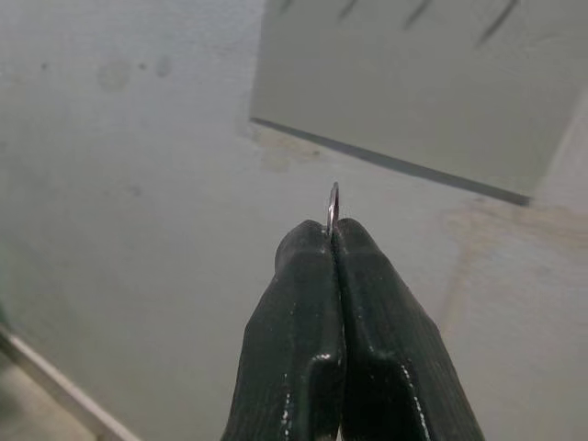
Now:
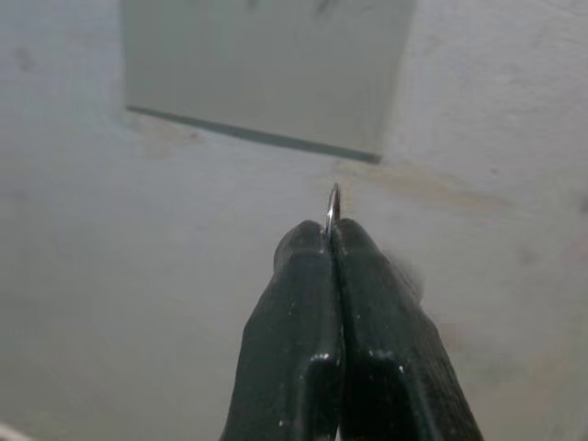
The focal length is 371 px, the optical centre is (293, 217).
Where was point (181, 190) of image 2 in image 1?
[293, 206]
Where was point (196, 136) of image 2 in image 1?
[319, 154]
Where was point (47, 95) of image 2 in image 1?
[176, 100]
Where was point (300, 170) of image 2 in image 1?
[431, 202]
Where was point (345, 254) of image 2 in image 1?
on the gripper
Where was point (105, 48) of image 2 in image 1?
[241, 59]
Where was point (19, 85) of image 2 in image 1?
[152, 89]
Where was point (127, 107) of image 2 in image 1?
[251, 118]
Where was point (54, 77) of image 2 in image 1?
[186, 84]
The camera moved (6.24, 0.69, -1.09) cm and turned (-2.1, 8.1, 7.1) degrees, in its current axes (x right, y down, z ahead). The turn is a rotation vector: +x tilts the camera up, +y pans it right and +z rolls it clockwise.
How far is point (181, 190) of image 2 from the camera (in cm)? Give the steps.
Same point in image 1: (293, 206)
Lens distortion: small
Corrected for the turn = (293, 206) rotated by (2.1, -8.1, -7.1) degrees = (238, 196)
Shift in x = 238 - 181 = 57 px
Pixels from centre = 238 - 293 = -55 px
Depth = (focal length * move right - pixels from centre * move ahead) / shift = (371 * 6.24 - (-55) * (-1.09)) / 57 = (2315.04 - 59.95) / 57 = 2255.09 / 57 = 39.6 cm
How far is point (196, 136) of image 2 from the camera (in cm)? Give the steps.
Same point in image 1: (319, 154)
Lens distortion: small
Corrected for the turn = (319, 154) rotated by (2.1, -8.1, -7.1) degrees = (258, 140)
Shift in x = 258 - 196 = 62 px
Pixels from centre = 258 - 293 = -35 px
Depth = (focal length * move right - pixels from centre * move ahead) / shift = (371 * 6.24 - (-35) * (-1.09)) / 62 = (2315.04 - 38.15) / 62 = 2276.89 / 62 = 36.7 cm
